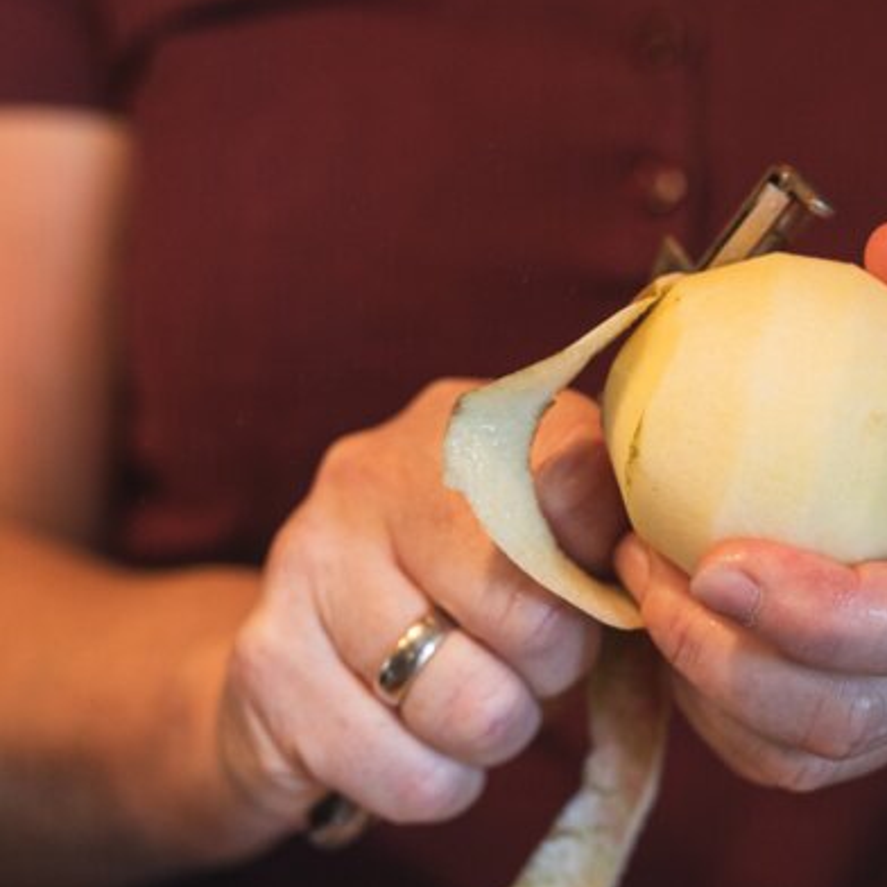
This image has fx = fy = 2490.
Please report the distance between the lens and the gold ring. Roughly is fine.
Around 50 cm.
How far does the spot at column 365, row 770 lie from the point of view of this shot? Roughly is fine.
Around 52 cm.
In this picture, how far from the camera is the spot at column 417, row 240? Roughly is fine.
Around 62 cm.
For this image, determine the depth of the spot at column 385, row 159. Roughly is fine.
Around 62 cm.
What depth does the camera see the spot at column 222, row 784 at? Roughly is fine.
Around 59 cm.
